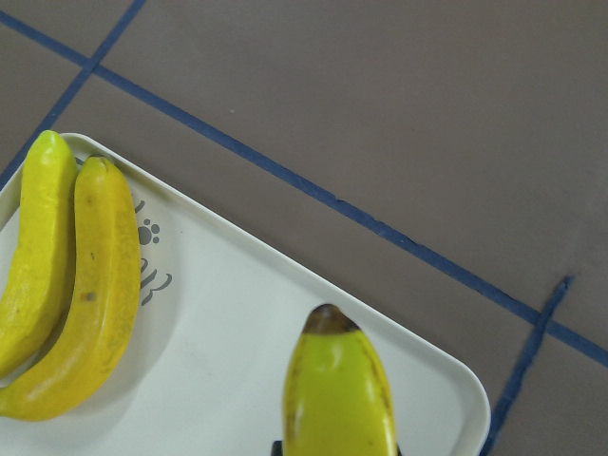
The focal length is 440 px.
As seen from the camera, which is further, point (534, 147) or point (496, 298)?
point (534, 147)

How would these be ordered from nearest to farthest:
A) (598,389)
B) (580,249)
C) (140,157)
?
1. (598,389)
2. (580,249)
3. (140,157)

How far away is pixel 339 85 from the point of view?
354 millimetres

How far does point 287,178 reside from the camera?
0.339m

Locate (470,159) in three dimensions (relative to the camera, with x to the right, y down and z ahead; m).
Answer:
(0.126, -0.054, 0.334)

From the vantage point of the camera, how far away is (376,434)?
12.8 centimetres

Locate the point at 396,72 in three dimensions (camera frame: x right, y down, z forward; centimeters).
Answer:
(7.4, -12.6, 35.4)

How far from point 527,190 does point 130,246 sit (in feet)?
0.955

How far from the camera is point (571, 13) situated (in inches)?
14.11

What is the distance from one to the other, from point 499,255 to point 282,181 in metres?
0.167

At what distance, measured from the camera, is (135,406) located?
11.94 inches

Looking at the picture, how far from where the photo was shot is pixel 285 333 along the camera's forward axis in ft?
1.018

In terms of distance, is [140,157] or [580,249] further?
[140,157]

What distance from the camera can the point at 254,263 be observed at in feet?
1.060

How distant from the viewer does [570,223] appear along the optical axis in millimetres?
319

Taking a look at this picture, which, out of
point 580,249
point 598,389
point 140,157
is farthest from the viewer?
point 140,157

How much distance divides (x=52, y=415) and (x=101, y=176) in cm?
16.2

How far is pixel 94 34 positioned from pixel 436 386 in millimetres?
391

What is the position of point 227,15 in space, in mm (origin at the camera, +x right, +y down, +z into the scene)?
(-65, -182, 375)

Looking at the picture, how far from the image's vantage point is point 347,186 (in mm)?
334

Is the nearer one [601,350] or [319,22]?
[601,350]

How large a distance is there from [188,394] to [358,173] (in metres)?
0.200

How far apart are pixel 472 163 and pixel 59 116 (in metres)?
0.332
